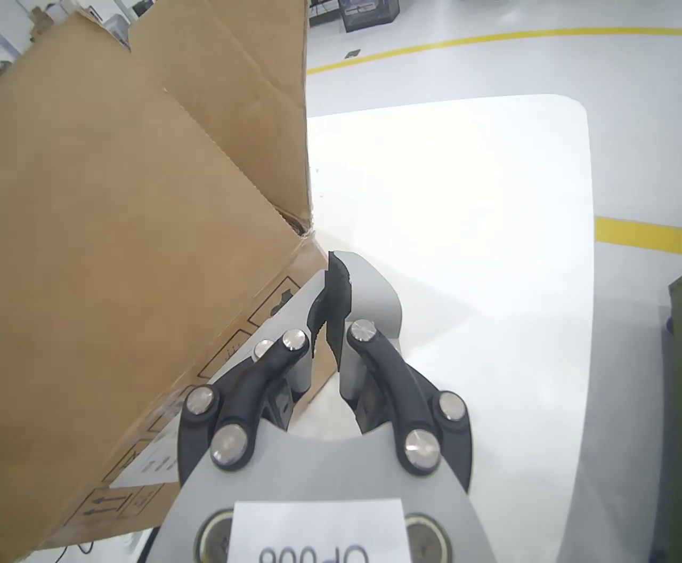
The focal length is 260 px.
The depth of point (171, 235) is 10.8 cm.
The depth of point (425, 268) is 27.3 cm.
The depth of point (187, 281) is 11.7 cm.
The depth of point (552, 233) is 23.8 cm.
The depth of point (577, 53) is 115.0 cm.
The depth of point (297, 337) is 8.5 cm.
